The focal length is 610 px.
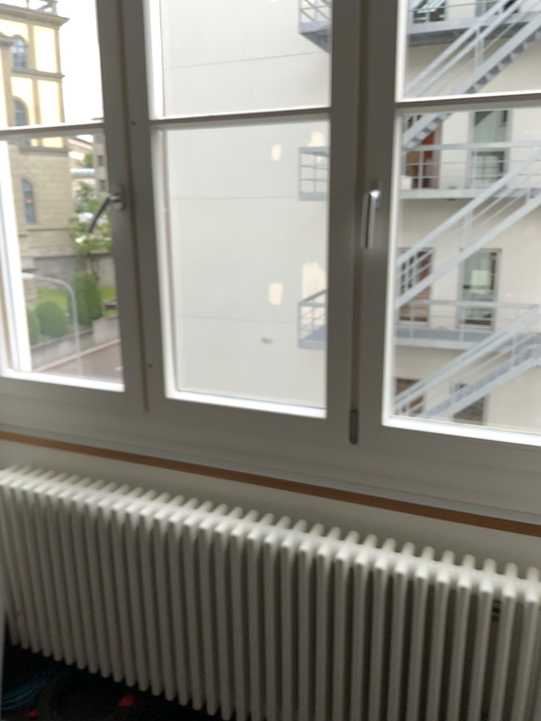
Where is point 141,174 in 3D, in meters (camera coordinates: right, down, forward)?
(-0.34, -0.46, 1.58)

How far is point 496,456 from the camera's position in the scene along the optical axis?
4.58 feet

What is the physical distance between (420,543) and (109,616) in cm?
96

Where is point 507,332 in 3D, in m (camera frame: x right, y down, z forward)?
(1.19, -0.10, 3.03)

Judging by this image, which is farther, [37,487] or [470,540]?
[37,487]

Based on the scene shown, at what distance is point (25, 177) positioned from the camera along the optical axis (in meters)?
2.09

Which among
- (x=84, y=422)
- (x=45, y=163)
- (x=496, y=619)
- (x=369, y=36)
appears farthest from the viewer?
(x=45, y=163)

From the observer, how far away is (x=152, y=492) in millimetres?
1757

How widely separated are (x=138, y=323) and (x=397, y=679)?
112 cm

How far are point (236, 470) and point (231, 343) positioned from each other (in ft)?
6.72

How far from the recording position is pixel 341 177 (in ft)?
4.50

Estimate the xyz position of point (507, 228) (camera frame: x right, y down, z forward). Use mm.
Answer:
(1060, -555, 2705)

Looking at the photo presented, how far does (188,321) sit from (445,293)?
2.26 metres

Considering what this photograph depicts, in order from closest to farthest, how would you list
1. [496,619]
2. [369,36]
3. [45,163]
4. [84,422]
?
[369,36]
[496,619]
[84,422]
[45,163]

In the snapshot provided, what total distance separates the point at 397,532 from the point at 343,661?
350 mm

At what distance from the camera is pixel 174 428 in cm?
176

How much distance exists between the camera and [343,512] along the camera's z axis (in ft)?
5.15

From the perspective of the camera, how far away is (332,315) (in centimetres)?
151

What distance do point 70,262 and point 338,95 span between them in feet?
4.68

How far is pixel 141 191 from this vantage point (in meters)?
1.59

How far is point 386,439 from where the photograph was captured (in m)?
1.50

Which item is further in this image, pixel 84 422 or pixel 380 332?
pixel 84 422

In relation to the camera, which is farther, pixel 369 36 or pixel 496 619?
pixel 496 619
